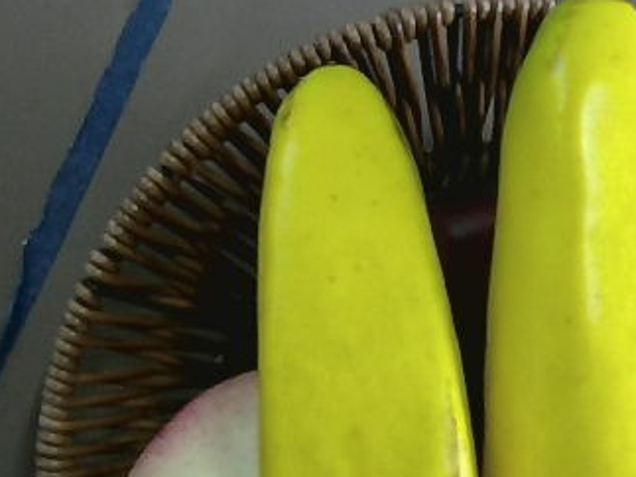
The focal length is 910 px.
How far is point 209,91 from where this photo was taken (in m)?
0.264

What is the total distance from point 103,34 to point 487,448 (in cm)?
16.5

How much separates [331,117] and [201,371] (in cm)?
9.9

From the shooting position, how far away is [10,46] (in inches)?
10.43

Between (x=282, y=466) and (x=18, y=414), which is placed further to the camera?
(x=18, y=414)

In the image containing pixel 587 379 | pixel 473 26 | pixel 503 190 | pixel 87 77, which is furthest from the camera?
pixel 87 77

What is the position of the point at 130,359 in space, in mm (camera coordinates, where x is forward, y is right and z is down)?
(237, -48, 31)

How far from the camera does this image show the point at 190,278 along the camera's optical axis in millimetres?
241

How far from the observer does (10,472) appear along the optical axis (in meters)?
0.269

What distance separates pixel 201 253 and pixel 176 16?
7.4 cm

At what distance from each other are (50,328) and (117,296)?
0.050 metres

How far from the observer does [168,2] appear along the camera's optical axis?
10.37 inches

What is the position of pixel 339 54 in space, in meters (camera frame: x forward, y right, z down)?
(0.221, 0.005, -0.045)

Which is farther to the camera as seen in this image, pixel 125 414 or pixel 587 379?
pixel 125 414

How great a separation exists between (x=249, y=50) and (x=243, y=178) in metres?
0.051

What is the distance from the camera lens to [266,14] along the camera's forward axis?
26.3 centimetres

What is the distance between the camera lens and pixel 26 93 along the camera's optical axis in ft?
0.871

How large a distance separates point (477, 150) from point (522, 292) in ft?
0.257

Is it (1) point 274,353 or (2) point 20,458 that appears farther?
(2) point 20,458

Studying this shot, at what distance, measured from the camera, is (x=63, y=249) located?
0.875 ft

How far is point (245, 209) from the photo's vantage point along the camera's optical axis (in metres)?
0.239

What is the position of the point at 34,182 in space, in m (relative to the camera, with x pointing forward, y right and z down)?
(0.266, -0.084, -0.017)

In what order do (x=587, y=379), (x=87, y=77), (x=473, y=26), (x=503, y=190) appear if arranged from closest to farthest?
1. (x=587, y=379)
2. (x=503, y=190)
3. (x=473, y=26)
4. (x=87, y=77)
